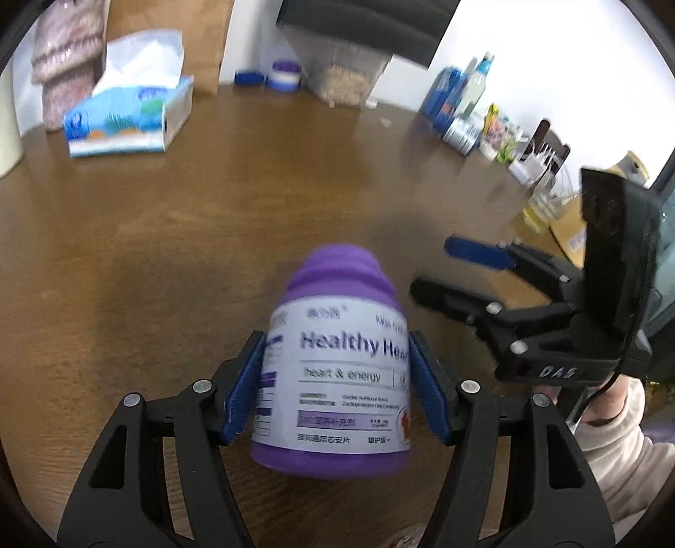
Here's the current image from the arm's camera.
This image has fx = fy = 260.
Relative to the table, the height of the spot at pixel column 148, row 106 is 2.0 in.
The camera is 5.5 in above the table.
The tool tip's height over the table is 0.8 in.
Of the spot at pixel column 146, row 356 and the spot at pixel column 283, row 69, the spot at pixel column 146, row 356 is lower.
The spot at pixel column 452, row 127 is 1.7 in above the table.
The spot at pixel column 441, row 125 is 1.3 in above the table.
